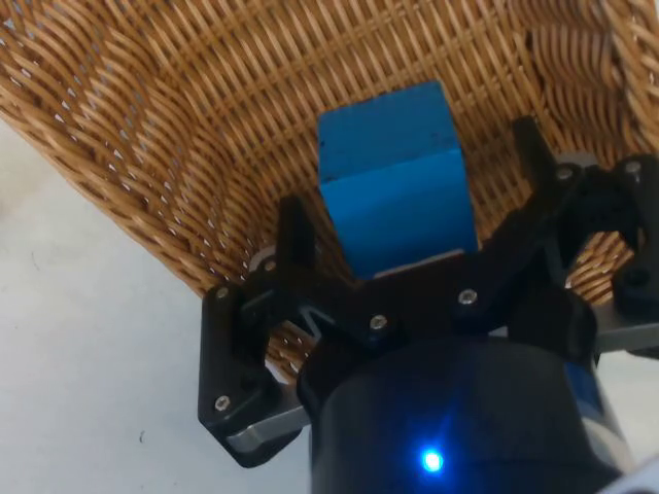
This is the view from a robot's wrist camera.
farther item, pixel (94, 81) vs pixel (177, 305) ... pixel (177, 305)
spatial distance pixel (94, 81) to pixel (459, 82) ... 0.141 metres
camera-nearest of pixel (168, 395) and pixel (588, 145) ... pixel (588, 145)
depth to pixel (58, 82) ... 0.209 metres
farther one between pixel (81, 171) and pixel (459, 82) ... pixel (459, 82)
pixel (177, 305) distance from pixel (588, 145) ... 0.229 metres
